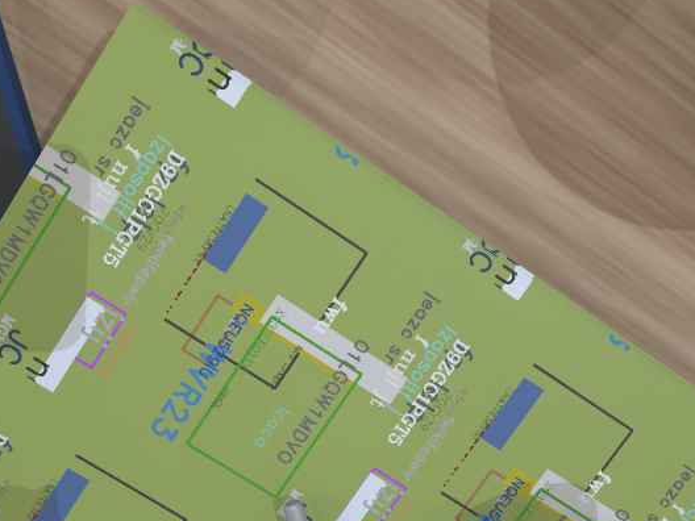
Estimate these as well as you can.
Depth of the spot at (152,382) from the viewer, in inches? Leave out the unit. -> 5.7
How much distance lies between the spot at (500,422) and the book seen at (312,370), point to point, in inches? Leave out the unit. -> 1.6
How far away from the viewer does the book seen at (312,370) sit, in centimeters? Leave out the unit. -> 14.5
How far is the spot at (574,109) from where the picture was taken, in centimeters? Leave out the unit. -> 16.0
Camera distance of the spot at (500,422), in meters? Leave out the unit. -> 0.147
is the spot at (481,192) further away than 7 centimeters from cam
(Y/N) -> Y.
